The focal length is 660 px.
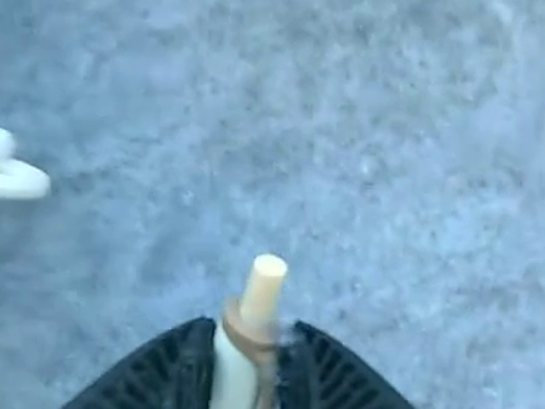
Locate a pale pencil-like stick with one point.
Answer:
[259, 287]

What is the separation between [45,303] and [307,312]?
0.078 meters

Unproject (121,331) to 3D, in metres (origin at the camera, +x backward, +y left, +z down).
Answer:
(-0.191, 0.043, 0.036)

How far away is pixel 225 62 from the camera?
180 mm

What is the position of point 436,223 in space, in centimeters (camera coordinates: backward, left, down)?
(-17.0, -4.2, 0.5)

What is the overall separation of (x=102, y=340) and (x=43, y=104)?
70 millimetres

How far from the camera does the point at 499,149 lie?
0.166 m

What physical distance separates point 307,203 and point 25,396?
0.336ft

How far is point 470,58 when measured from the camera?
0.167m

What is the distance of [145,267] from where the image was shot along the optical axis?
0.189 meters

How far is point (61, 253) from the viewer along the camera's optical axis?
0.638ft

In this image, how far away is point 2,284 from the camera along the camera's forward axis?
0.199 meters

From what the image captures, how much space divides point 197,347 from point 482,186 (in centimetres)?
8.8

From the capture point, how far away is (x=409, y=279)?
17.2cm

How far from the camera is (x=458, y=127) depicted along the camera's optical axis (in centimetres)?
16.9
